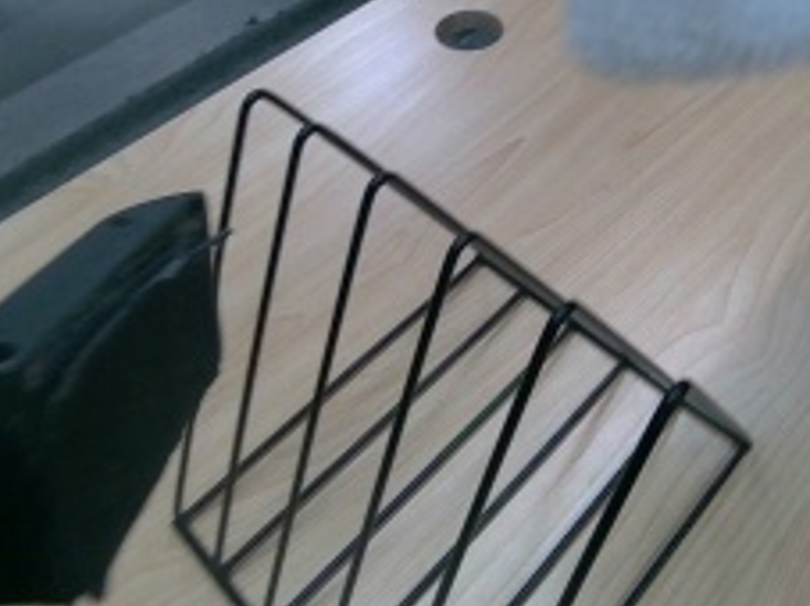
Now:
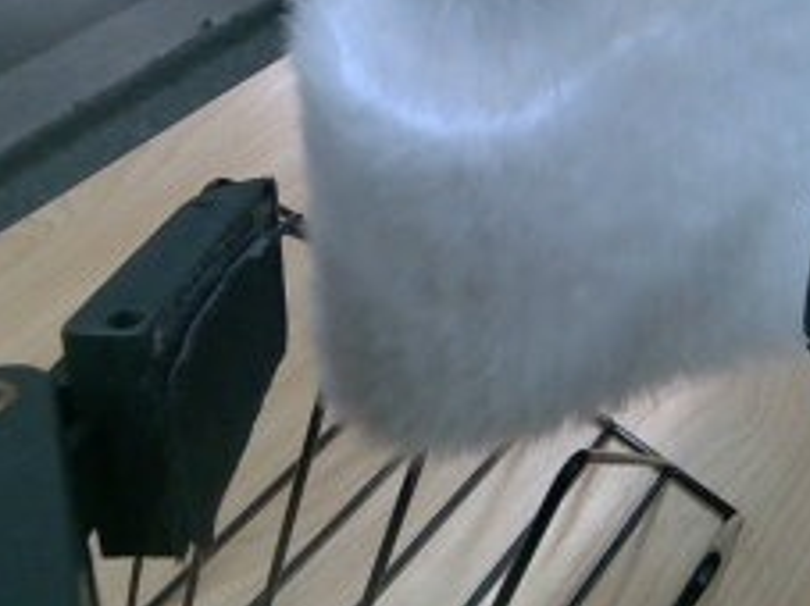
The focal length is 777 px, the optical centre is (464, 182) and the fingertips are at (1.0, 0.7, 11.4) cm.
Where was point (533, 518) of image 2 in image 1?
[534, 455]
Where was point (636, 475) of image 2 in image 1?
[645, 401]
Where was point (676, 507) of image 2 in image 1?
[686, 433]
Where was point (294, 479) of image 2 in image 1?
[308, 418]
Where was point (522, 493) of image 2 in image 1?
[530, 428]
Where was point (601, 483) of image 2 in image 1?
[611, 413]
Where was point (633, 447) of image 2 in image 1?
[649, 378]
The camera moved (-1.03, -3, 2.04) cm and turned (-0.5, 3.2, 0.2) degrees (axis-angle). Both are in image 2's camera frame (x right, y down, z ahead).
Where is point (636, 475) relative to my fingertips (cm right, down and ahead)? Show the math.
Match in image 1: (645, 401)
Lens distortion: small
Without the rotation = (645, 401) rotated by (0.5, -3.2, -0.2) degrees = (600, 391)
Disparity in y = 391 − 475 = -84 px
Pixels from centre = 391 − 182 = 209 px
Depth = (focal length × move down − pixels from centre × move ahead) / disparity = (777 × (-3) − 209 × 2.04) / (-84) = (-2331 − 426.36) / (-84) = -2757.36 / (-84) = 32.8 cm
Right of the camera = (x − centre x) × depth / focal length = (636 − 464) × 32.8 / 777 = 7.3 cm
Down from the camera = (y − centre y) × depth / focal length = (475 − 182) × 32.8 / 777 = 12.4 cm
From the fingertips = (right, down, depth) − fingertips = (7.3, 12.4, 32.8) − (1.0, 0.7, 11.4) = (6.3, 11.7, 21.4) cm
Between the fingers? no
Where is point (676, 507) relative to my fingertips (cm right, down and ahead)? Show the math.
Match in image 1: (686, 433)
Lens distortion: small
Without the rotation = (686, 433) rotated by (0.5, -3.2, -0.2) degrees = (640, 421)
Disparity in y = 421 − 507 = -86 px
Pixels from centre = 421 − 182 = 239 px
Depth = (focal length × move down − pixels from centre × move ahead) / disparity = (777 × (-3) − 239 × 2.04) / (-86) = (-2331 − 487.56) / (-86) = -2818.56 / (-86) = 32.8 cm
Right of the camera = (x − centre x) × depth / focal length = (676 − 464) × 32.8 / 777 = 8.9 cm
Down from the camera = (y − centre y) × depth / focal length = (507 − 182) × 32.8 / 777 = 13.7 cm
From the fingertips = (right, down, depth) − fingertips = (8.9, 13.7, 32.8) − (1.0, 0.7, 11.4) = (7.9, 13.0, 21.4) cm
Between the fingers? no
